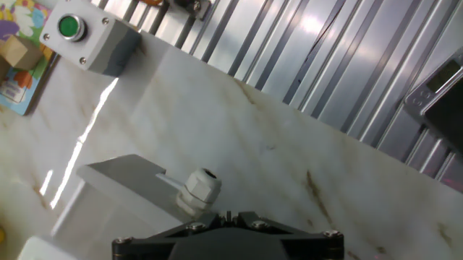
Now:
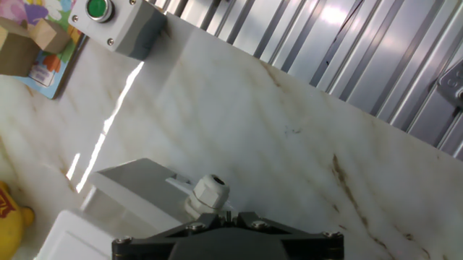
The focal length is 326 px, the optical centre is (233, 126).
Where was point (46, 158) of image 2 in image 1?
[17, 176]
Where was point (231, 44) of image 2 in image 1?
[205, 62]
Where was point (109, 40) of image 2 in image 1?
[81, 59]
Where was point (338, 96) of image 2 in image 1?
[310, 113]
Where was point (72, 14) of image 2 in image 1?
[44, 33]
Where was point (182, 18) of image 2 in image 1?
[157, 36]
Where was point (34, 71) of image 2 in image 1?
[4, 87]
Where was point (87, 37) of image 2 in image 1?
[58, 56]
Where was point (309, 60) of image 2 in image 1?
[283, 78]
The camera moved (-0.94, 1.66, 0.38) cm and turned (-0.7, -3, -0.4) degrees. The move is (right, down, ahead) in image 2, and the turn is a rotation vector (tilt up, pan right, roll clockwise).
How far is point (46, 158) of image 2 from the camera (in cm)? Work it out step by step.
In image 1: (17, 176)
Lens distortion: small
Without the rotation = (17, 176) rotated by (0.7, 3, 0.4) degrees = (41, 169)
Shift in y = 169 - 158 = 11 px
Pixels from centre = 169 - 126 = 43 px
Depth = (focal length * move down - pixels from centre * move ahead) / shift = (326 * 1.66 - 43 * 0.38) / 11 = (541.16 - 16.34) / 11 = 524.82 / 11 = 47.7 cm
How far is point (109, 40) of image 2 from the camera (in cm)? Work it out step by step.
In image 1: (81, 59)
Lens distortion: small
Without the rotation = (81, 59) rotated by (0.7, 3, 0.4) degrees = (101, 55)
Shift in y = 55 - 40 = 15 px
Pixels from centre = 55 - 126 = -71 px
Depth = (focal length * move down - pixels from centre * move ahead) / shift = (326 * 1.66 - (-71) * 0.38) / 15 = (541.16 - (-26.98)) / 15 = 568.14 / 15 = 37.9 cm
